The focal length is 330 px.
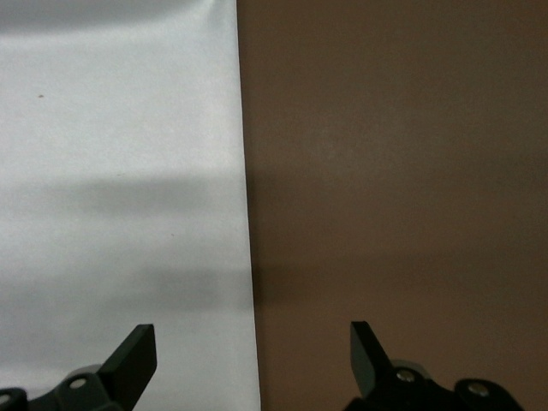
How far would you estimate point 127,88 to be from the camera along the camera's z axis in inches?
10.42

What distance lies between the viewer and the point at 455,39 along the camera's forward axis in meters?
0.263

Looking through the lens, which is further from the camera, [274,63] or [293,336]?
[293,336]

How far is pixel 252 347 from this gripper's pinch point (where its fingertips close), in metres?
0.144

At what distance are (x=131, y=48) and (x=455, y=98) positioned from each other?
264 mm

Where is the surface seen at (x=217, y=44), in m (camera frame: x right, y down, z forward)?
(-0.047, -0.128, 0.261)

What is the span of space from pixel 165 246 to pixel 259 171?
10.2 centimetres

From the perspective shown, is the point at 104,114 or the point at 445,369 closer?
the point at 104,114

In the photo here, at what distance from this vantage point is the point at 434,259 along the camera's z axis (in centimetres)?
28.4

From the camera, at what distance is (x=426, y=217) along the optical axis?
11.00 inches

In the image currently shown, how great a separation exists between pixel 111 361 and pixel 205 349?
0.623ft

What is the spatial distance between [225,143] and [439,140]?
0.578ft

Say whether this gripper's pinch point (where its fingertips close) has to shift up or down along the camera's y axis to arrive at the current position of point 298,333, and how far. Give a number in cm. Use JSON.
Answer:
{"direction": "down", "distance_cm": 5.2}

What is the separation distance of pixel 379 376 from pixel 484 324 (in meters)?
0.241

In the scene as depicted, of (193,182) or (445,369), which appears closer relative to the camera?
(193,182)

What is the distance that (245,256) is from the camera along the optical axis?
0.282 meters

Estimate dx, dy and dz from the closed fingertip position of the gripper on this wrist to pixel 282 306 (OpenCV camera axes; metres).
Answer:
(0.017, 0.027, 0.125)

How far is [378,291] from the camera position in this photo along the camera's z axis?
28.7 cm

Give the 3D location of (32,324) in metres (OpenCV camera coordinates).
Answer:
(-0.215, 0.103, 0.288)

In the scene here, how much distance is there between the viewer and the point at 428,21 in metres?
0.261

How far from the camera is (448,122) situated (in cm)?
27.0

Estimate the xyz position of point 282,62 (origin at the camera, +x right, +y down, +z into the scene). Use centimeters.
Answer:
(0.5, -11.6, 26.4)

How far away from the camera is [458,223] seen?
0.920ft

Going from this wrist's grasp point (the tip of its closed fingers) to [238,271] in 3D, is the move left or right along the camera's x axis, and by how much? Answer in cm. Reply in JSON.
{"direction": "left", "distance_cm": 2.1}

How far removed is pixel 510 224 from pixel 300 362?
218 mm
